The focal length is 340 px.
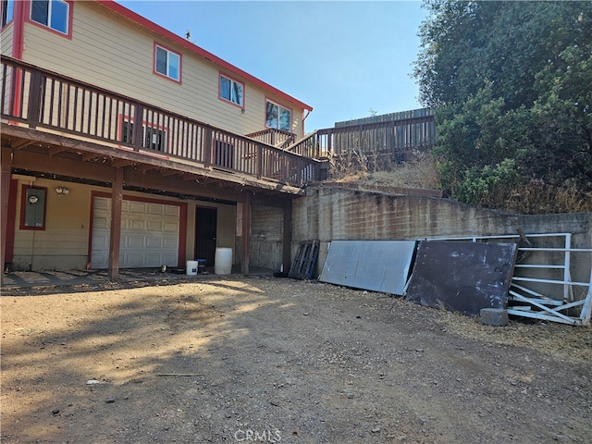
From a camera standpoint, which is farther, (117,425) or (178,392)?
(178,392)

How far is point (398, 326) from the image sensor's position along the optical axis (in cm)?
475

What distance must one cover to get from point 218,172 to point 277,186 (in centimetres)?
190

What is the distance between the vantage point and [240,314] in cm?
518

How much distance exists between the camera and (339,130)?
11289mm

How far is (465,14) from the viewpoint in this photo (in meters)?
8.11

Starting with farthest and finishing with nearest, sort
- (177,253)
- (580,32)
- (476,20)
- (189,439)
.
(177,253)
(476,20)
(580,32)
(189,439)

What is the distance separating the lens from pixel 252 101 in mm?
12969

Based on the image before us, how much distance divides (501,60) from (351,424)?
25.9 feet

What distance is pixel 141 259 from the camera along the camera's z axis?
1021 cm

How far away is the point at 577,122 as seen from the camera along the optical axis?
5.75m

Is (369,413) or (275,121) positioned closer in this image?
(369,413)

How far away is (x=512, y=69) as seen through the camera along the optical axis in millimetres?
6914

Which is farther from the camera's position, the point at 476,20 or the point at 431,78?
the point at 431,78

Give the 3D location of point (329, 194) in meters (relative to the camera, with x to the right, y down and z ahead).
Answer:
(0.95, -0.77, 9.42)

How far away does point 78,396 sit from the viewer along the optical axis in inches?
103

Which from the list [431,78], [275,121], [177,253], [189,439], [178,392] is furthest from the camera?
[275,121]

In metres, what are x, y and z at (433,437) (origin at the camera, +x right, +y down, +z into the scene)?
(0.91, 1.43, 2.22)

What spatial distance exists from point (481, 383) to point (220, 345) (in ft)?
8.82

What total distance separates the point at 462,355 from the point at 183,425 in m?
2.92

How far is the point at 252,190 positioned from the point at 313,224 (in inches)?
80.4

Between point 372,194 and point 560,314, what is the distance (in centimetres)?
436

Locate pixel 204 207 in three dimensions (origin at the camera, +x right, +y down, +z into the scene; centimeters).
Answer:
(-327, -51, 1205)
